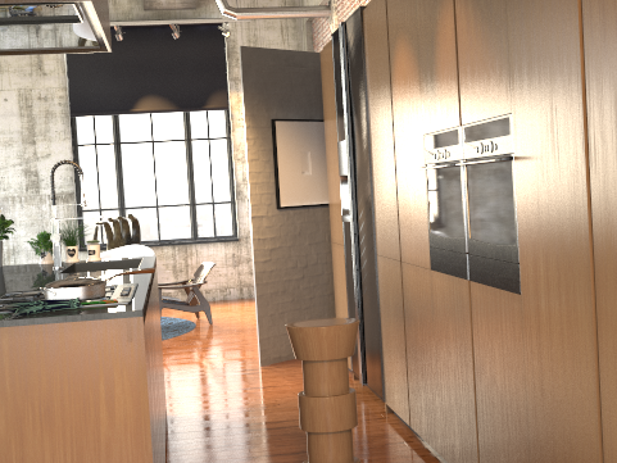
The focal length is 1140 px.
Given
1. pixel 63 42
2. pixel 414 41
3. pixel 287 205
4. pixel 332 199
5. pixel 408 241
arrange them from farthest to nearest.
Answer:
pixel 287 205
pixel 332 199
pixel 408 241
pixel 414 41
pixel 63 42

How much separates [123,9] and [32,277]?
11.7 meters

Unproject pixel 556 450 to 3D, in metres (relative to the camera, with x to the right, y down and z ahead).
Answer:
(1.01, 0.90, 4.59)

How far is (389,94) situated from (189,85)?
36.2ft

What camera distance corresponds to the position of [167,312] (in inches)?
672

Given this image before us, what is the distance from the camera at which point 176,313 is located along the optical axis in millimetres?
16800

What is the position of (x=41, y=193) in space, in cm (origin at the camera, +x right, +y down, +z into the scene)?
(-416, -60, 1808)

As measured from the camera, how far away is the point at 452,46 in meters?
5.86

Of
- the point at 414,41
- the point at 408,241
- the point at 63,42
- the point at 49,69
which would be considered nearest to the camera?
the point at 63,42

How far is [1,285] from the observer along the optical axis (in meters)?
6.61

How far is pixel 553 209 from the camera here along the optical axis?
14.6 feet

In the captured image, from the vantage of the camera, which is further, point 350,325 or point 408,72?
point 408,72

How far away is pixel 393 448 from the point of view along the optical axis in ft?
24.1

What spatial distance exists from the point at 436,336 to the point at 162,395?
79.7 inches

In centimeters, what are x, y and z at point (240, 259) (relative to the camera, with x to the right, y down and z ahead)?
(-109, 46, 1848)

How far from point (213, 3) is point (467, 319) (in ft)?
43.6

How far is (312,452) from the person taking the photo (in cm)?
624

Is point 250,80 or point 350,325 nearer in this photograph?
point 350,325

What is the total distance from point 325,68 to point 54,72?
340 inches

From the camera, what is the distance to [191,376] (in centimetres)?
1084

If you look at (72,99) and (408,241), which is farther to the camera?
(72,99)

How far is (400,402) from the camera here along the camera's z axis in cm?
788

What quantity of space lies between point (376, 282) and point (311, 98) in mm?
3809
